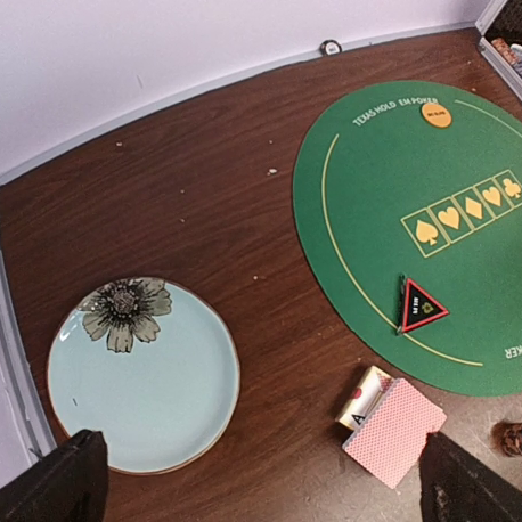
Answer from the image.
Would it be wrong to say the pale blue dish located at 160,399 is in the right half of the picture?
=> yes
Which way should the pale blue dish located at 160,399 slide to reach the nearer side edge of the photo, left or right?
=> left
